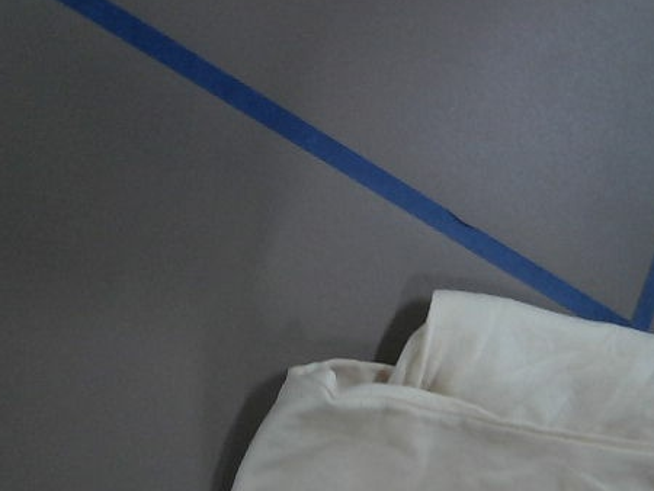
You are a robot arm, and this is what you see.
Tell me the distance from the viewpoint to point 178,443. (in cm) 23.6 centimeters
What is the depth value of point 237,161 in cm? 25.3 centimeters
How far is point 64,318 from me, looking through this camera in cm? 23.2 centimeters
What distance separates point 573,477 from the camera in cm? 25.9 centimeters
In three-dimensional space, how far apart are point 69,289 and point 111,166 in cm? 4.5 centimeters
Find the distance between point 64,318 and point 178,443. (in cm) 5.8 centimeters
